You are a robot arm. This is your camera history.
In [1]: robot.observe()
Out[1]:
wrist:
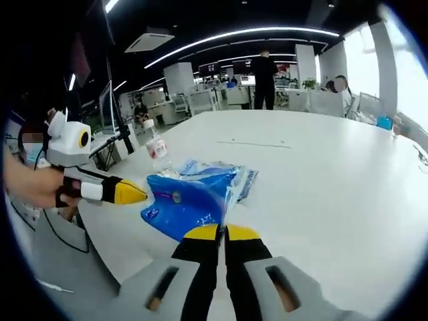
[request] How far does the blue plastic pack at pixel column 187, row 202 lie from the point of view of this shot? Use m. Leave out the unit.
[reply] 0.16
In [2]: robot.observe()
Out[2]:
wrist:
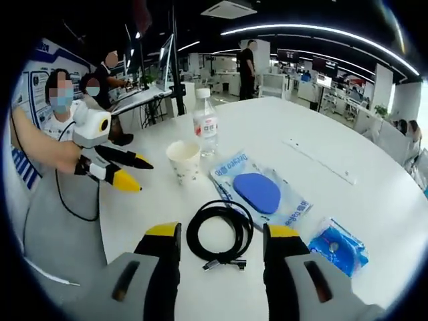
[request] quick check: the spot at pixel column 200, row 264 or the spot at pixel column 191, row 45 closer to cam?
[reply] spot at pixel column 200, row 264
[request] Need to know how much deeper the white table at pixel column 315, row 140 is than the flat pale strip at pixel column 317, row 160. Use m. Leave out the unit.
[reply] 0.09
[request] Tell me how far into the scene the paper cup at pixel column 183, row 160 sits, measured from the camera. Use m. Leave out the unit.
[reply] 0.25
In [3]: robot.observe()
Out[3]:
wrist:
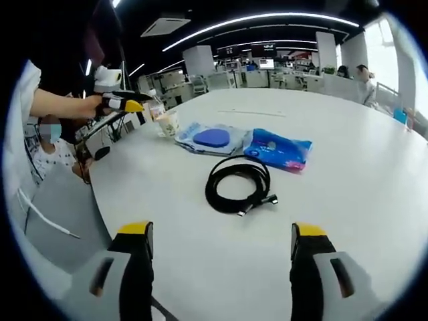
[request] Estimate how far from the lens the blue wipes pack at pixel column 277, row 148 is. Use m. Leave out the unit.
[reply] 0.28
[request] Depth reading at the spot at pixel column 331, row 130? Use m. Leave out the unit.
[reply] 0.32
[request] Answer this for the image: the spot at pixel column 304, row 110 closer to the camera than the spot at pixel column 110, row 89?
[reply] No
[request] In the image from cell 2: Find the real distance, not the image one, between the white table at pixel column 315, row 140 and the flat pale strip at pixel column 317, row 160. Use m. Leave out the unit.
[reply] 0.14
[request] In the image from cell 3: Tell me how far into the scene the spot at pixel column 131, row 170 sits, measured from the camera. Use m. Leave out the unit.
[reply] 0.34
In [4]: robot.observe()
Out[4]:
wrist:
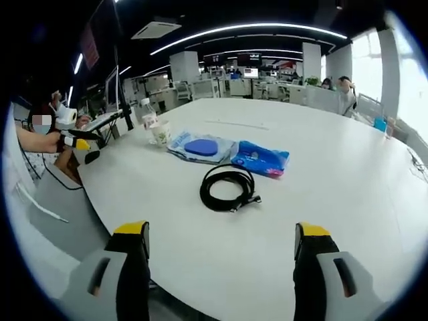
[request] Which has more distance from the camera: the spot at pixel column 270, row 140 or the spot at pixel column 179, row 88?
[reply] spot at pixel column 179, row 88
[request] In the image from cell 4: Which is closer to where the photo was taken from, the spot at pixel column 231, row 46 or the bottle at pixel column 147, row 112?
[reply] bottle at pixel column 147, row 112
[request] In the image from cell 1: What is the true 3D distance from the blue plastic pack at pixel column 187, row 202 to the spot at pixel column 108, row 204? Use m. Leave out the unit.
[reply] 0.37
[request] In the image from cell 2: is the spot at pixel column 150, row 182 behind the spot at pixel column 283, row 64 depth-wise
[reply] No
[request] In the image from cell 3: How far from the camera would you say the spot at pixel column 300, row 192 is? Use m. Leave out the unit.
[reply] 0.20
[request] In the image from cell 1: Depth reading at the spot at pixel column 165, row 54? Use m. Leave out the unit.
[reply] 3.60
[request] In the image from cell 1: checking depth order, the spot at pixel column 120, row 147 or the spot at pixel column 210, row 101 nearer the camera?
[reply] spot at pixel column 120, row 147
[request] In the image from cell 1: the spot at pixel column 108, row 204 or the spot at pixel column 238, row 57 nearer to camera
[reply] spot at pixel column 108, row 204
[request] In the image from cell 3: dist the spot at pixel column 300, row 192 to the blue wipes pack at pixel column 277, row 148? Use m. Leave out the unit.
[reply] 0.11
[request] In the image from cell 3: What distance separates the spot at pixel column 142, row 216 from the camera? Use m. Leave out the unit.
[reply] 0.21
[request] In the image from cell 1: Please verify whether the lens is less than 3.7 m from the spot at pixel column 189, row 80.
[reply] No
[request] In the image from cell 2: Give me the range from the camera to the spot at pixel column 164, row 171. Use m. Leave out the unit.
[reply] 0.34
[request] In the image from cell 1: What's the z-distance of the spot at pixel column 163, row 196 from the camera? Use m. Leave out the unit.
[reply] 0.18
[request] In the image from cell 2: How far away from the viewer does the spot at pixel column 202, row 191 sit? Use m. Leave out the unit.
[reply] 0.29
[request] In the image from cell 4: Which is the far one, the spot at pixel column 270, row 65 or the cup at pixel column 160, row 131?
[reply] spot at pixel column 270, row 65
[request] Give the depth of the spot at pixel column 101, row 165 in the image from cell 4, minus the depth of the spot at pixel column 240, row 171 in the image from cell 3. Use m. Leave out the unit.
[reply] 0.15
